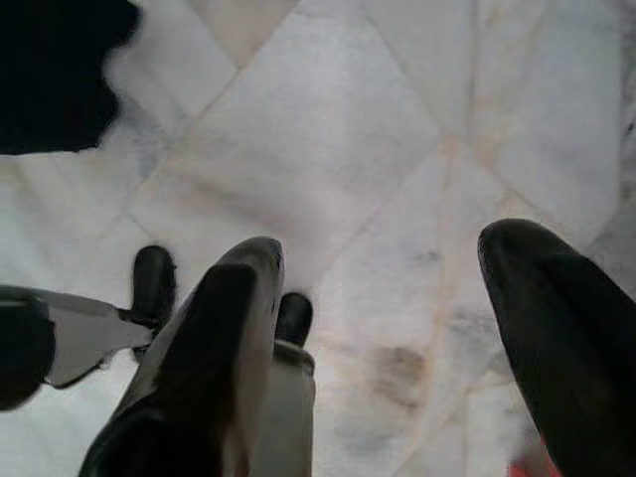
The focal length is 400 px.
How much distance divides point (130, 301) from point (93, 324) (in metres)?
0.23

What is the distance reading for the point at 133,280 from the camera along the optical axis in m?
0.62

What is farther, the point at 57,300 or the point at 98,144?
the point at 98,144

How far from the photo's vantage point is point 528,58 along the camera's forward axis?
0.64m

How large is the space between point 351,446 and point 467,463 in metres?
0.21

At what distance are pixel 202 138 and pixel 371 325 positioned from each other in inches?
16.09

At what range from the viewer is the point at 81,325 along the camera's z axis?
0.42m

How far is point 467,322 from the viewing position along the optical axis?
0.67m

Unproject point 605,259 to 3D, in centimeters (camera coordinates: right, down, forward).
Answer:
(49.3, 4.4, 67.7)

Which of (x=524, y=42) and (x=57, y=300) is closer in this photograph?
(x=57, y=300)

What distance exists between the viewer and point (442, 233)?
658mm

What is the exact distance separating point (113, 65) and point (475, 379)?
2.558 ft

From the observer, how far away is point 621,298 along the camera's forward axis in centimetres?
6.5

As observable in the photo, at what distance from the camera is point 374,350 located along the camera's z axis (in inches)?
26.36

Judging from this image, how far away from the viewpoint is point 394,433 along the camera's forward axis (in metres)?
0.68

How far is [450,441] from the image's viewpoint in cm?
69.0

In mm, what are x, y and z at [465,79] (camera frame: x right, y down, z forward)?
(240, -249, 641)

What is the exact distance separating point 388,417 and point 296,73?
0.59 metres

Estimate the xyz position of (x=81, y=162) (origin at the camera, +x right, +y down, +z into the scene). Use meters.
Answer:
(-0.371, -0.113, 0.633)

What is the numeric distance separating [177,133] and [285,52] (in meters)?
0.21
